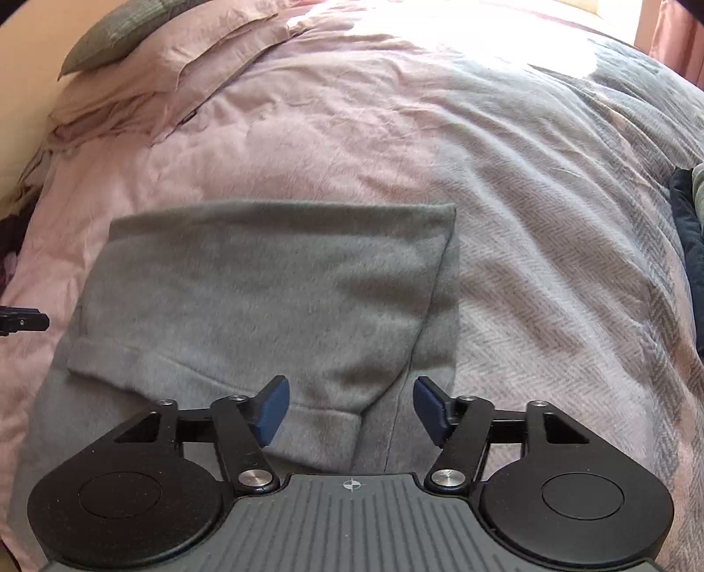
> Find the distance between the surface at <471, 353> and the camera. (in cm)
20.8 centimeters.
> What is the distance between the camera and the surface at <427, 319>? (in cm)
22.8 centimeters.
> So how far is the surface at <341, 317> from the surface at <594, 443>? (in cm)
19.5 centimeters.
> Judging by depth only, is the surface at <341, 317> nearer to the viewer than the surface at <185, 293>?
Yes.
